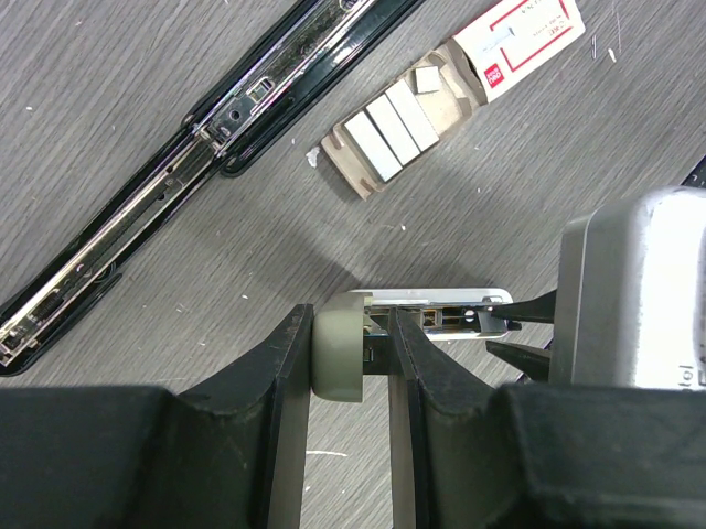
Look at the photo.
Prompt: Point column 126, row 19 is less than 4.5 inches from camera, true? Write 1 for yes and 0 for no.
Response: 0

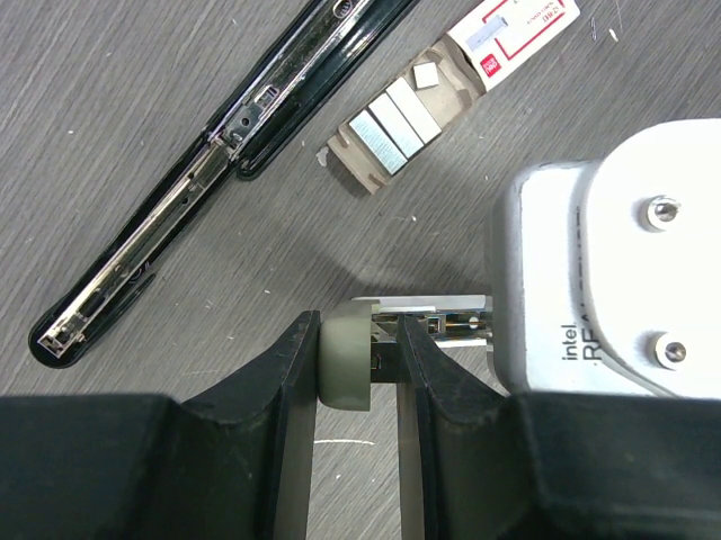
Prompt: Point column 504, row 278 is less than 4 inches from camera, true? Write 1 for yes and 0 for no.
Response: 1

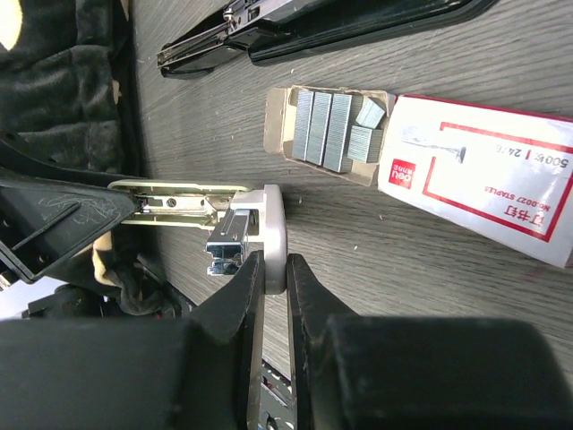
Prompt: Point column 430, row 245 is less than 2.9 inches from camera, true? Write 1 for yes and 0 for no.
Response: 0

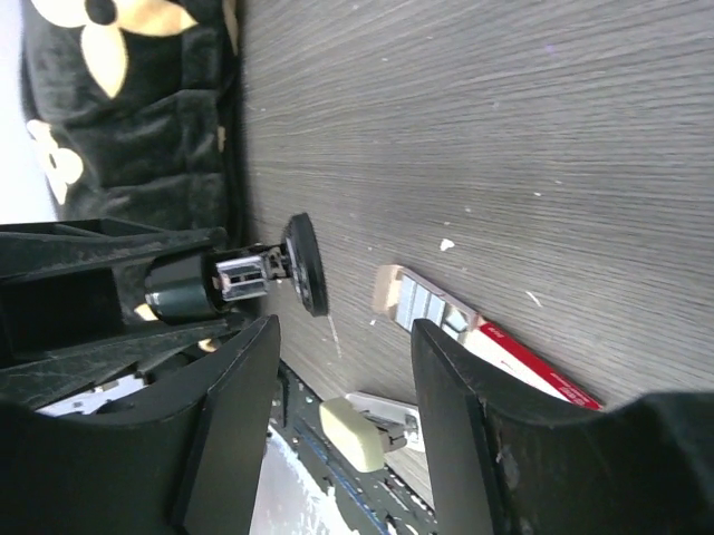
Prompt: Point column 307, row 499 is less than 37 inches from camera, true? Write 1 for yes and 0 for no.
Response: 1

